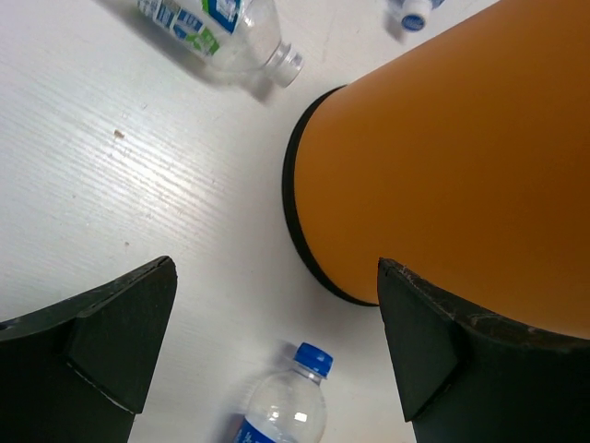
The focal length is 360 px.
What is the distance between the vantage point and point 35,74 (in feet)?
0.780

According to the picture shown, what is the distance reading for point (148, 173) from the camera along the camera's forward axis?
271 millimetres

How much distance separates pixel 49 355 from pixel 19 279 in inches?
7.81

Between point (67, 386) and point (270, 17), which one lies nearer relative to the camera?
point (67, 386)

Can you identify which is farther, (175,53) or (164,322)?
(175,53)

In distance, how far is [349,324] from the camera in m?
0.359

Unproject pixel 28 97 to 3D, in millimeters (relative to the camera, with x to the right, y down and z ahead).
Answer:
(-171, -84, 235)

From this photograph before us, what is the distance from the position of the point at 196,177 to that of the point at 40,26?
0.142 m

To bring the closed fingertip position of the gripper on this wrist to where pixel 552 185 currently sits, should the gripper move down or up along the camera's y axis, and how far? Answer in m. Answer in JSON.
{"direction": "up", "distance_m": 0.033}

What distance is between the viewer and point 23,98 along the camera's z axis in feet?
0.767

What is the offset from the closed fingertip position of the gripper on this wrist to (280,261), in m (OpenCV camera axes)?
(-0.001, 0.016, 0.174)

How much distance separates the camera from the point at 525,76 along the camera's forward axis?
15.7 cm

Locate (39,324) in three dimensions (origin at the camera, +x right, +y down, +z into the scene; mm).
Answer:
(-54, 22, 78)

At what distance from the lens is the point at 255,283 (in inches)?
12.21

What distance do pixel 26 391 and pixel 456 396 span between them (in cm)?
8.6

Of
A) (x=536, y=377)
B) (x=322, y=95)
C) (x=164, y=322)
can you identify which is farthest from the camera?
(x=322, y=95)

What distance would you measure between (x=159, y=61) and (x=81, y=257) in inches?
6.25

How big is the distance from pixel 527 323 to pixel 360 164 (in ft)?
0.444

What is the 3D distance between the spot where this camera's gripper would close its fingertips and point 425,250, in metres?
0.108

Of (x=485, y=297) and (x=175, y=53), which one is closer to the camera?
(x=485, y=297)

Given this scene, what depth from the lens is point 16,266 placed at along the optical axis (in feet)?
0.746

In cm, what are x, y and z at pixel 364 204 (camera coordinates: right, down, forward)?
(5.2, -1.4, 24.6)

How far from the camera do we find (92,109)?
0.832ft

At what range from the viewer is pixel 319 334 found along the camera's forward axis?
1.115 feet

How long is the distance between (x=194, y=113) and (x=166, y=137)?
32 mm

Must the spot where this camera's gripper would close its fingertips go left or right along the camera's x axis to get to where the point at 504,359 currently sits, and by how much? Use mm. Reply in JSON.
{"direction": "right", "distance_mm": 42}

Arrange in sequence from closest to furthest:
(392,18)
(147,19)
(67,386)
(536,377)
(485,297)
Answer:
(536,377), (67,386), (485,297), (147,19), (392,18)
